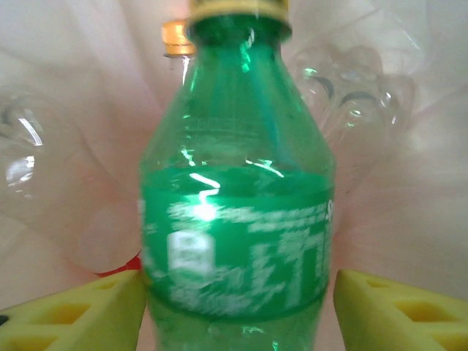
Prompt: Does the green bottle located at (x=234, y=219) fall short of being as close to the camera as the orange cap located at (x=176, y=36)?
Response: No.

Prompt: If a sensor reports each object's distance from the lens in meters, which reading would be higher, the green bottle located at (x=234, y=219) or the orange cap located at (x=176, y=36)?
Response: The orange cap.

